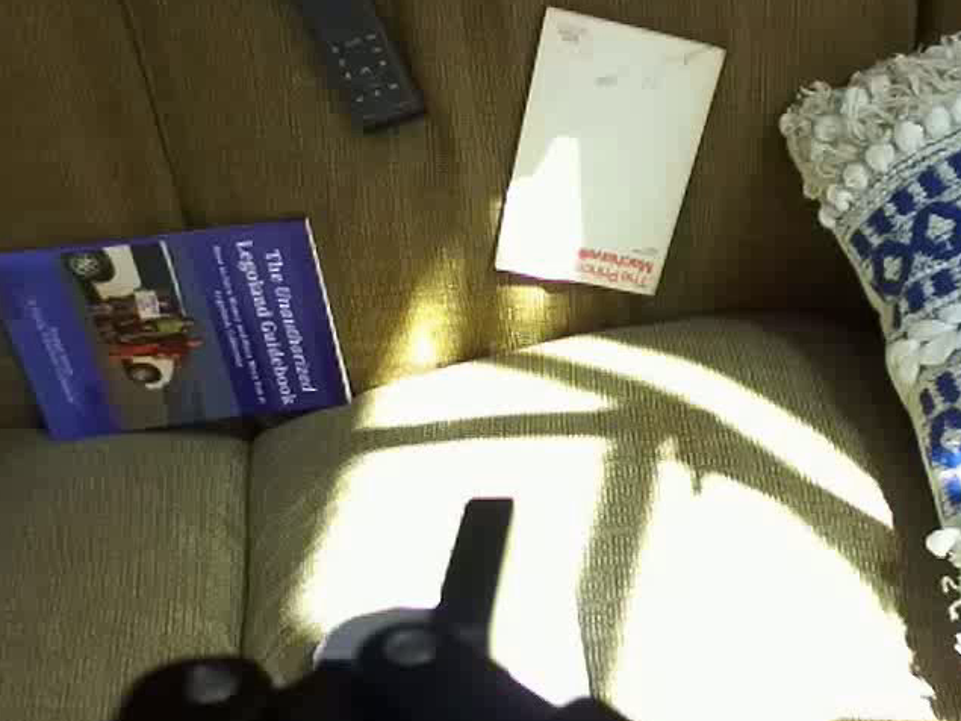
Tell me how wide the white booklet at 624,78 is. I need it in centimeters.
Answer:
approximately 12.3 centimeters
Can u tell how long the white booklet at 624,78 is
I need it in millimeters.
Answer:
approximately 186 millimeters
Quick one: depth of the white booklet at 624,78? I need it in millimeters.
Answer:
approximately 759 millimeters
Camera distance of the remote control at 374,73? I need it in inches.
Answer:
approximately 28.8 inches
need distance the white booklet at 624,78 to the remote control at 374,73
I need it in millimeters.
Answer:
approximately 167 millimeters
